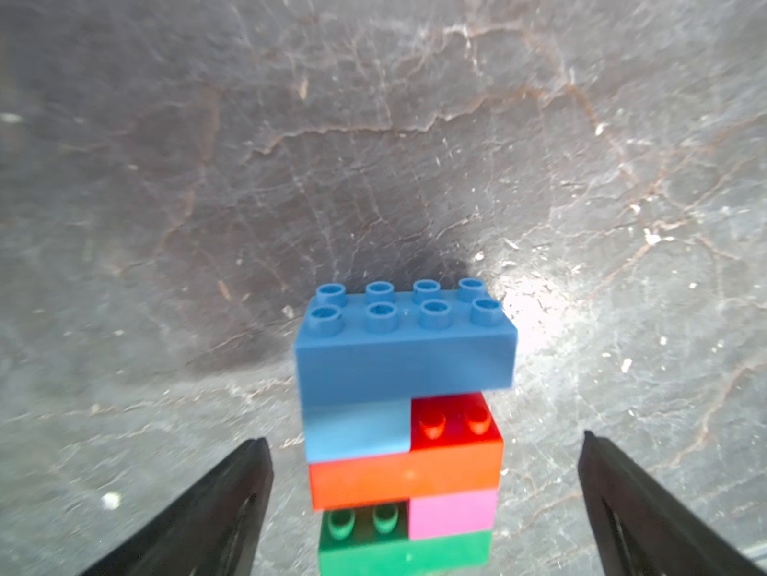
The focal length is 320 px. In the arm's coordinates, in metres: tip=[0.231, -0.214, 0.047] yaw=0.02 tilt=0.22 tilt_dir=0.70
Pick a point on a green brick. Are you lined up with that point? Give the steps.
Green brick: pixel (368, 553)
Going straight down, the gripper lands at: (417, 448)
Gap right in the image ≈ -0.017 m
Gap up in the image ≈ -0.041 m
Image right, in the arm's axes = (cos(yaw), sin(yaw)) = (cos(0.02), sin(0.02)) = (1.000, 0.020)
Image up, in the arm's axes = (-sin(yaw), cos(yaw)) = (-0.020, 1.000)
Move = gap right · image right + gap up · image up = -0.017 · (1.000, 0.020) + (-0.041) · (-0.020, 1.000) = (-0.016, -0.041) m
Target = tip + move = (0.231, -0.214) + (-0.016, -0.041) = (0.215, -0.255) m
Distance to move = √((-0.016)² + (-0.041)²) = 0.044 m
Lined up (within 0.02 m)? 0.044 ≥ 0.02, so no
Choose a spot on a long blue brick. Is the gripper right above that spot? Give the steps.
Long blue brick: pixel (432, 349)
Going straight down, the gripper lands at: (417, 448)
Gap right in the image ≈ 0.005 m
Gap up in the image ≈ 0.034 m
Image right, in the arm's axes = (cos(yaw), sin(yaw)) = (cos(0.02), sin(0.02)) = (1.000, 0.020)
Image up, in the arm's axes = (-sin(yaw), cos(yaw)) = (-0.020, 1.000)
Move = gap right · image right + gap up · image up = 0.005 · (1.000, 0.020) + 0.034 · (-0.020, 1.000) = (0.004, 0.034) m
Target = tip + move = (0.231, -0.214) + (0.004, 0.034) = (0.235, -0.180) m
Distance to move = √(0.004² + 0.034²) = 0.034 m
Lined up (within 0.02 m)? 0.034 ≥ 0.02, so no
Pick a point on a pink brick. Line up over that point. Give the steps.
Pink brick: pixel (461, 512)
Going straight down, the gripper lands at: (417, 448)
Gap right in the image ≈ 0.016 m
Gap up in the image ≈ -0.029 m
Image right, in the arm's axes = (cos(yaw), sin(yaw)) = (cos(0.02), sin(0.02)) = (1.000, 0.020)
Image up, in the arm's axes = (-sin(yaw), cos(yaw)) = (-0.020, 1.000)
Move = gap right · image right + gap up · image up = 0.016 · (1.000, 0.020) + (-0.029) · (-0.020, 1.000) = (0.017, -0.029) m
Target = tip + move = (0.231, -0.214) + (0.017, -0.029) = (0.248, -0.243) m
Distance to move = √(0.017² + (-0.029)²) = 0.034 m
Lined up already (within 0.02 m)? 0.034 ≥ 0.02, so no
